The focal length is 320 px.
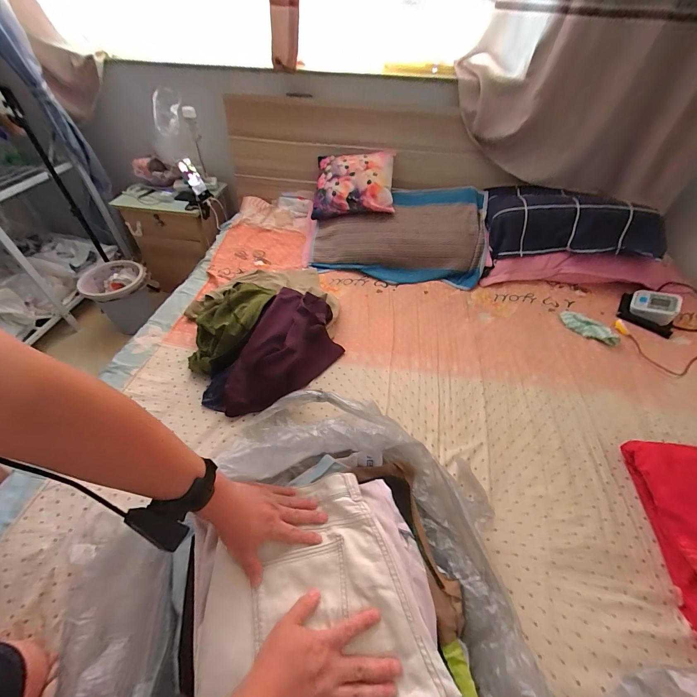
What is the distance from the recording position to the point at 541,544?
60.3 cm

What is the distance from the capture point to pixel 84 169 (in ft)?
4.282

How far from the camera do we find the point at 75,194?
1378 millimetres

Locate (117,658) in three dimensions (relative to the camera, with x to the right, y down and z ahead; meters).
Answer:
(-0.300, 0.402, 0.412)

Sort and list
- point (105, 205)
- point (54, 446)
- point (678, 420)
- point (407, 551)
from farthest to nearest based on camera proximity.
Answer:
point (105, 205)
point (678, 420)
point (407, 551)
point (54, 446)

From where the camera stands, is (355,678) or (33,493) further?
(33,493)

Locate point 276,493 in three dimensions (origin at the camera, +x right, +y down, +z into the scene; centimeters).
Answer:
(-12.1, 24.4, 53.4)

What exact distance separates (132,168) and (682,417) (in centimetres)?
211.2

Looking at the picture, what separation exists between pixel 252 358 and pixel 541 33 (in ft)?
4.969

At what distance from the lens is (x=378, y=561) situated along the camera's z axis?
1.542ft

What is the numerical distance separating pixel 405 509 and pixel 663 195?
152.8 centimetres

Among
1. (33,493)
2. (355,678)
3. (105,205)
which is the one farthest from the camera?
(105,205)

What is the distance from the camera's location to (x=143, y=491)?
371 millimetres

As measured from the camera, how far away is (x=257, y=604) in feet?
1.472

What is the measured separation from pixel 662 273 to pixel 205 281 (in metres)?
1.542

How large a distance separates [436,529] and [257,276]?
94.3 centimetres

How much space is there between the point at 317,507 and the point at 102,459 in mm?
346

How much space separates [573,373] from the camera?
0.858 m

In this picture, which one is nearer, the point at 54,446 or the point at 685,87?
the point at 54,446

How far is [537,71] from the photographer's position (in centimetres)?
111.6

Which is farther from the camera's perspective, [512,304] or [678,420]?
[512,304]

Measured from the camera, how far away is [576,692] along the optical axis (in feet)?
1.515

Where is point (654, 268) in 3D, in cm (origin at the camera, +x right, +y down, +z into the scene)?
(101.0, -26.3, 104.8)
